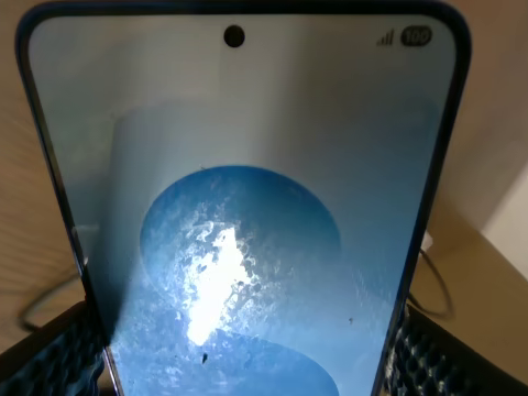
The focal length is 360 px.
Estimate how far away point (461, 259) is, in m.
0.893
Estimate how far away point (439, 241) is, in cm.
71.9
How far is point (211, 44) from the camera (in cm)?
6.1
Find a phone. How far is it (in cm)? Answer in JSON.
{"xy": [243, 120], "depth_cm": 6.6}
